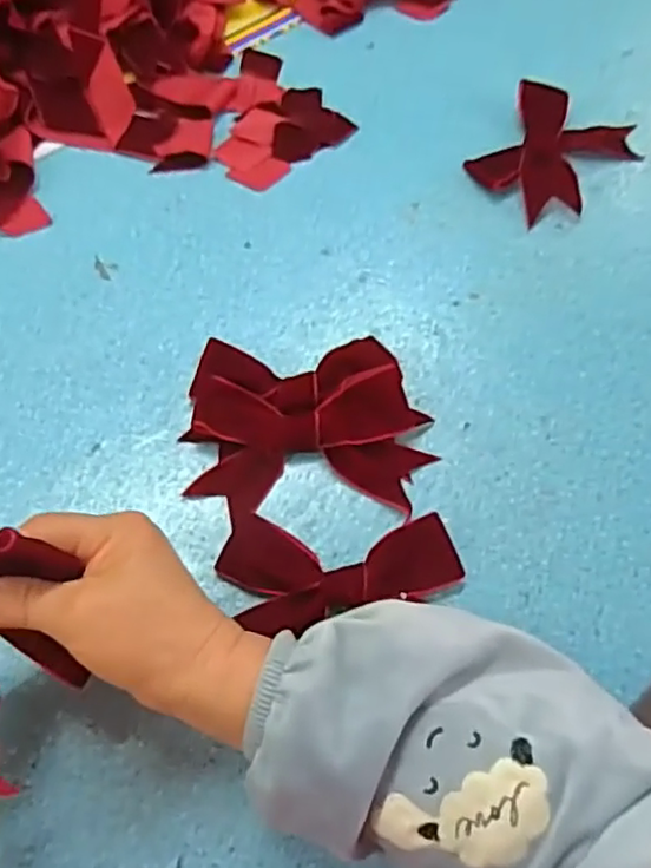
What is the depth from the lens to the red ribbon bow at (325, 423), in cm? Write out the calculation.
Opposite edges: (190, 423), (432, 423)
Physical size across the view ≈ 14.4 cm
Apparent size = 432 - 190 = 242 px
Focal length ≈ 750 px
Distance = focal length * physical size / apparent size = 750 * 14.4 / 242 = 44.6 cm
